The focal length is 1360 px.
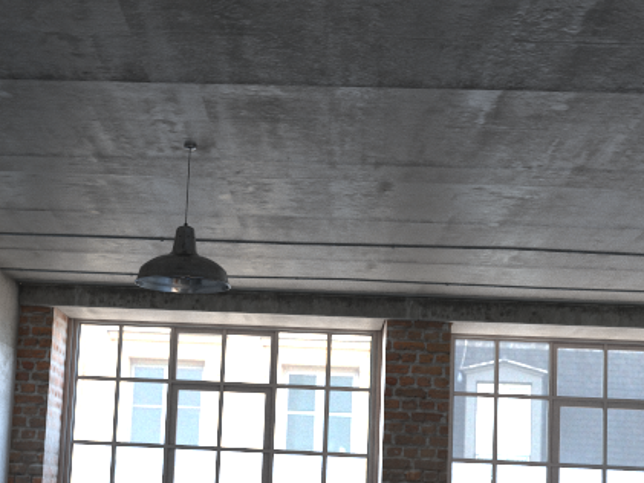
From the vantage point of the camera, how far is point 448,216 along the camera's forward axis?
28.3 ft

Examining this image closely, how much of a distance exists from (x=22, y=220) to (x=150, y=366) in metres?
3.56

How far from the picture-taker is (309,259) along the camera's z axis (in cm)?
1019

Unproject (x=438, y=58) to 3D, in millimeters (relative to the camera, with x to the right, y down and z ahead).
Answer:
(358, -568, 4315)

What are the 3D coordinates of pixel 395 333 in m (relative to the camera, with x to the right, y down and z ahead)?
(0.63, 0.80, 11.75)

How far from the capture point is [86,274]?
11223mm

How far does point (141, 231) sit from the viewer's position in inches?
371

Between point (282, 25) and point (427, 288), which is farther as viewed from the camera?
point (427, 288)

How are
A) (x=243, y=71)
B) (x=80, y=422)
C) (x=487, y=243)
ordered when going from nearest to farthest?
(x=243, y=71)
(x=487, y=243)
(x=80, y=422)

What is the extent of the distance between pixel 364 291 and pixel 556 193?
3.77 m

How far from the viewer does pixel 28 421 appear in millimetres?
11603

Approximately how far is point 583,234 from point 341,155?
7.89ft

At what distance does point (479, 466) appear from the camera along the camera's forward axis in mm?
12292

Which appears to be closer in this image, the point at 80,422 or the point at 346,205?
the point at 346,205

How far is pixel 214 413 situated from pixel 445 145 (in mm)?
5961

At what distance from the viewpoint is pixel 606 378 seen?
40.8ft

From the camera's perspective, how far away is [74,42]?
13.9ft

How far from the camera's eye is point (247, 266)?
34.8 feet

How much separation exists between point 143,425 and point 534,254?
14.5 ft

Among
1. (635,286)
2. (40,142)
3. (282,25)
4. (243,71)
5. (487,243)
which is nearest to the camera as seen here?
(282,25)

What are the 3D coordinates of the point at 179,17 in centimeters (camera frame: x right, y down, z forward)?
(-42, -66, 401)

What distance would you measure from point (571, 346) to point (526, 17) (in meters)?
8.84

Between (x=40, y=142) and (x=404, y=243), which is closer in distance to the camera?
(x=40, y=142)
